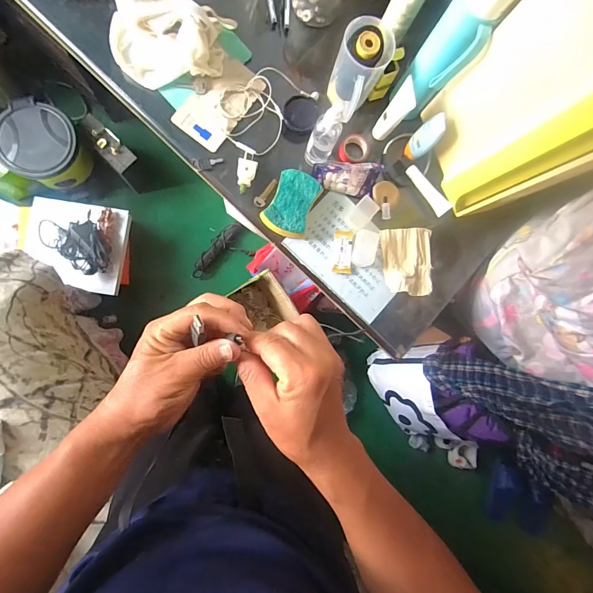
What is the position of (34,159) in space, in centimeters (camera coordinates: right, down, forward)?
(-79.9, -41.8, 103.7)

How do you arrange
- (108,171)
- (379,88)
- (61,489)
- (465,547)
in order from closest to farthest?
1. (61,489)
2. (379,88)
3. (108,171)
4. (465,547)

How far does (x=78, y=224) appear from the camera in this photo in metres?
1.095

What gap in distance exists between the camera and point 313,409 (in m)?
0.271

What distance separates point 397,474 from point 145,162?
6.005 ft

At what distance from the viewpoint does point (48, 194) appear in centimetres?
118.0

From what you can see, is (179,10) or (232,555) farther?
(179,10)

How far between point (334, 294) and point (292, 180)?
0.671ft

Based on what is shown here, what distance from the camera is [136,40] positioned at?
0.540 meters

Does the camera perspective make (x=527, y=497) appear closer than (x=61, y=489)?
No

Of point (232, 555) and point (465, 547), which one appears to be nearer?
point (232, 555)

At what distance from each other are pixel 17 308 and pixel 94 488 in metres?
0.637

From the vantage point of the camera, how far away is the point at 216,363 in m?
0.289

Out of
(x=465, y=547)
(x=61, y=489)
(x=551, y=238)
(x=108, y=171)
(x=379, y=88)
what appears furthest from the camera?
(x=465, y=547)

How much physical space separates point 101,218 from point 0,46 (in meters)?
0.752

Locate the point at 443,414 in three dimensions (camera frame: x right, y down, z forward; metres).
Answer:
(0.479, 0.384, 1.107)

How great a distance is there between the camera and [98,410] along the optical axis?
0.930 feet

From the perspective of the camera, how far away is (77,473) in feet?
0.880

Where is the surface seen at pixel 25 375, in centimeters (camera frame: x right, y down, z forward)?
(-52.3, 15.3, 65.6)

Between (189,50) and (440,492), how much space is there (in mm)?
1954

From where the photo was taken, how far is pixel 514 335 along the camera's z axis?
0.515 metres

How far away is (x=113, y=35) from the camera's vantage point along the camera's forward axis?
0.533 m

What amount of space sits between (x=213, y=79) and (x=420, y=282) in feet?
1.626
